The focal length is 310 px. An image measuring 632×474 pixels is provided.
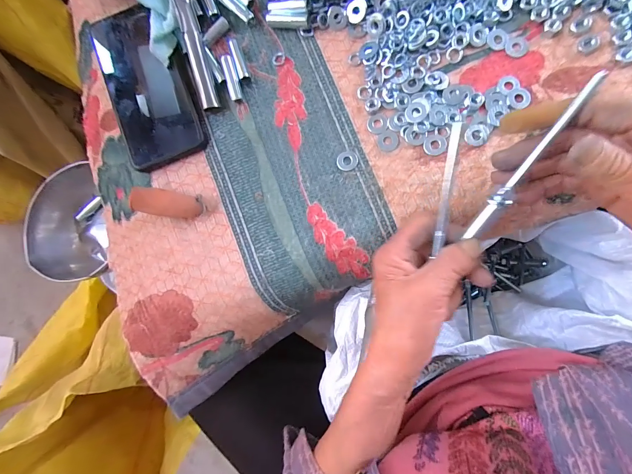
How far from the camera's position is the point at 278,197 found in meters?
0.29

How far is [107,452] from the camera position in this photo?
1.805 ft

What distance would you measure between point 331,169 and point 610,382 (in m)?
0.25

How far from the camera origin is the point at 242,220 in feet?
0.95

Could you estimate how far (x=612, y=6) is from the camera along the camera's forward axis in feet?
0.75

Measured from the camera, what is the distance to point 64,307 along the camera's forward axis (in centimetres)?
69.5

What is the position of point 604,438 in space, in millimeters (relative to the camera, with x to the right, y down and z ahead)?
(161, 112, 165)

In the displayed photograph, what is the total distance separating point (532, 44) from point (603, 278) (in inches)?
9.39

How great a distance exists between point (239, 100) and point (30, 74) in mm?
582

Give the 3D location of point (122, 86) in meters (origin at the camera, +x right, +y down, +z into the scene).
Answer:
(-0.185, -0.146, 0.303)

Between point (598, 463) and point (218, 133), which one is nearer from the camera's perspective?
point (598, 463)

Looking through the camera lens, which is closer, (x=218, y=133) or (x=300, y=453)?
(x=300, y=453)

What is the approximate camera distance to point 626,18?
22.7cm

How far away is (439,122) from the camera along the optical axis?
261 mm

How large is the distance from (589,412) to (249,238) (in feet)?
0.89

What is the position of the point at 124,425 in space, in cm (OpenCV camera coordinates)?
(-35.5, 35.2, 60.3)

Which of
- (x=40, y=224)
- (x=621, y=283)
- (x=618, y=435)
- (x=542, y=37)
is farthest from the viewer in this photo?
(x=40, y=224)

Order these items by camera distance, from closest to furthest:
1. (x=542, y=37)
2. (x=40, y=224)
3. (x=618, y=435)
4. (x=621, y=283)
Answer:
(x=618, y=435) → (x=542, y=37) → (x=621, y=283) → (x=40, y=224)

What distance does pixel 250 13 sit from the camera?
298 millimetres

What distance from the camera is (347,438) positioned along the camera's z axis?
0.23 metres

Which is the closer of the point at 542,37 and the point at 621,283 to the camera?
the point at 542,37

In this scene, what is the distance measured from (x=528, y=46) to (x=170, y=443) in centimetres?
72.3

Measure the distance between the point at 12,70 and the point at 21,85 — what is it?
23 mm
